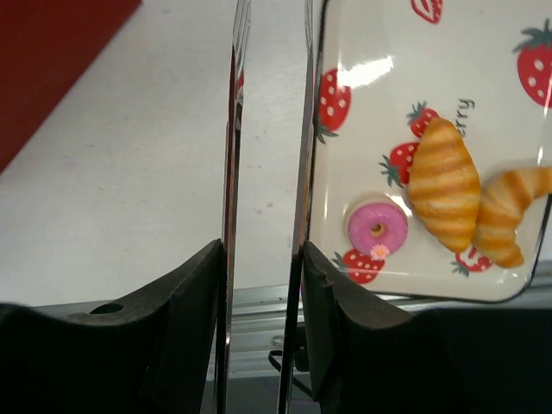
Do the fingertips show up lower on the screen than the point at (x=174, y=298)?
No.
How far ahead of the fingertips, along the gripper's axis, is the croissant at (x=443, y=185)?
151mm.
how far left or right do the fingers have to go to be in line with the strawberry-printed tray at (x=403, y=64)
Right by 141mm.
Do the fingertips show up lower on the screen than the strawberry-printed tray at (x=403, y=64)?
Yes.
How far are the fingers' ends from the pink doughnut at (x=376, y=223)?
250mm.
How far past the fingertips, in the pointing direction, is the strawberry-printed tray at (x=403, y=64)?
270mm.
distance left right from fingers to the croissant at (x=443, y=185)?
Right by 172mm.
